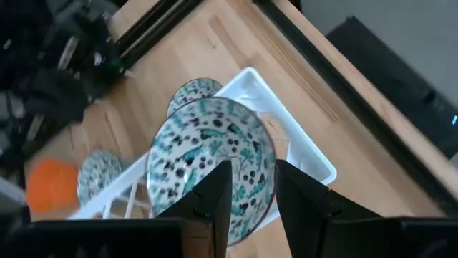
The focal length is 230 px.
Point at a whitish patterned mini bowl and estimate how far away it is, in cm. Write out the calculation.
Location: (201, 88)
Endpoints: (169, 103), (216, 81)
Span in the image = sqrt((216 - 169)^2 + (103 - 81)^2) = 52 px
Real span ≈ 8.8 cm
Depth = focal length * real span / span in the image = 230 * 8.8 / 52 = 38.9 cm
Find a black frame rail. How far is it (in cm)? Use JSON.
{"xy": [408, 160], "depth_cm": 29.5}
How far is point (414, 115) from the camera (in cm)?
57.2
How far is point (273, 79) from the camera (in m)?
0.400
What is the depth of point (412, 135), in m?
0.299
